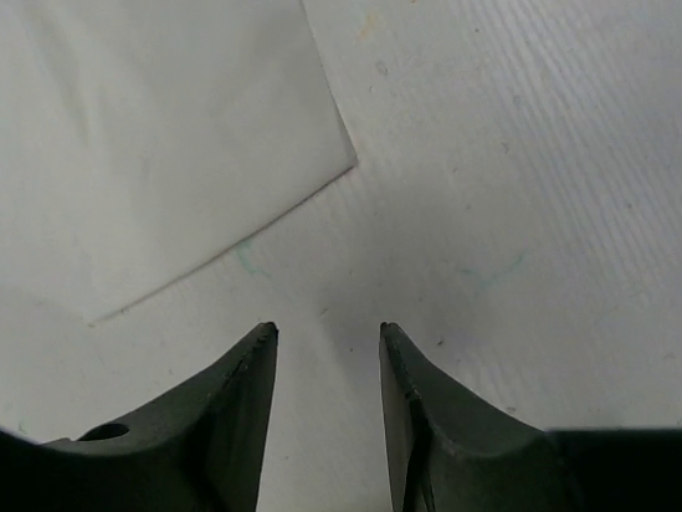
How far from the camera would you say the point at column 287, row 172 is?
17.8 cm
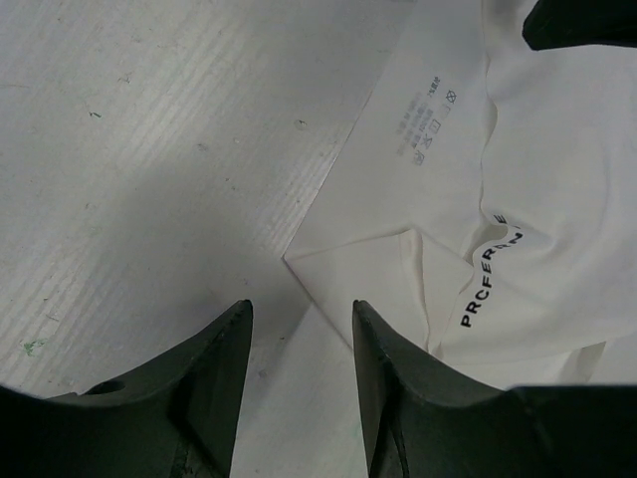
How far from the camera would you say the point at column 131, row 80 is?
13.4 cm
